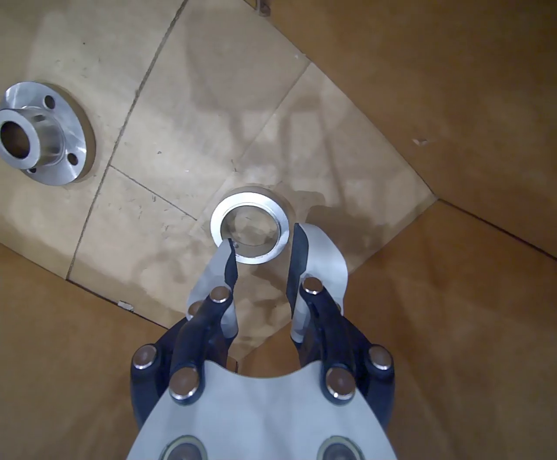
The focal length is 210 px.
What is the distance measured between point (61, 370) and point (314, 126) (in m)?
0.22

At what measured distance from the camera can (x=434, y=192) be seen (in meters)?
0.13

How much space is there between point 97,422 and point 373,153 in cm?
23.9

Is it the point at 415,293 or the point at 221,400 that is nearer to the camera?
the point at 221,400

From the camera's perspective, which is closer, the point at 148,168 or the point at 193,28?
the point at 193,28

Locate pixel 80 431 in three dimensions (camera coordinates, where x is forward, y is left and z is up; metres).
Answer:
(0.114, 0.115, -0.121)

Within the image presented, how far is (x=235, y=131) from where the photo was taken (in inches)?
4.65

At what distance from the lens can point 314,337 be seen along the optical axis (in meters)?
0.07

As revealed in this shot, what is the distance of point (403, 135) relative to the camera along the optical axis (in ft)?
0.33

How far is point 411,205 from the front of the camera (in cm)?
13.7

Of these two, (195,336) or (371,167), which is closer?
(195,336)

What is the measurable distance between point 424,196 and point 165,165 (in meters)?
0.17

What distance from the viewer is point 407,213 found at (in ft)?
0.46

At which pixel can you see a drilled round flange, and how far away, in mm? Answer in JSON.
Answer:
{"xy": [44, 135], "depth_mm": 110}

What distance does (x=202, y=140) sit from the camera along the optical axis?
4.75 inches

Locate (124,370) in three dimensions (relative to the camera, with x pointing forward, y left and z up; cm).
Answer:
(15.4, 11.1, -10.5)

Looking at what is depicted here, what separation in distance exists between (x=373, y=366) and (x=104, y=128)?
0.17 m

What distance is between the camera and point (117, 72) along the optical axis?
0.336ft
